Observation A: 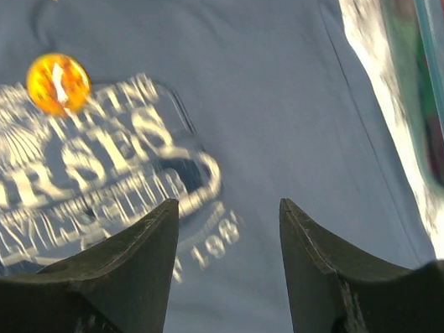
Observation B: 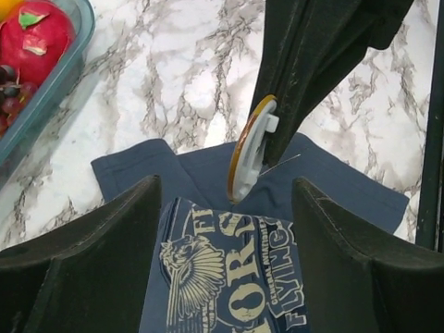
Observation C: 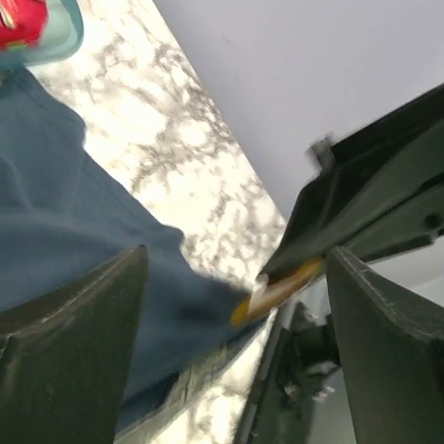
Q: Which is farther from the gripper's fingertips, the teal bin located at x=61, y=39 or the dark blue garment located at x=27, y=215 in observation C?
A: the teal bin
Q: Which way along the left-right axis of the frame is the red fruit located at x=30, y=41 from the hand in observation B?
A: left
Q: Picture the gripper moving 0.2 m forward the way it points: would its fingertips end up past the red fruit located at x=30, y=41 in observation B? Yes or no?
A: no
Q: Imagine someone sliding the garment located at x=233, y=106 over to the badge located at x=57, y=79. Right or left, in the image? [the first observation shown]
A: left
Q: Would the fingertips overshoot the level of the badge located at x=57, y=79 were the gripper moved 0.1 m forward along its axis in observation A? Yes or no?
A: no
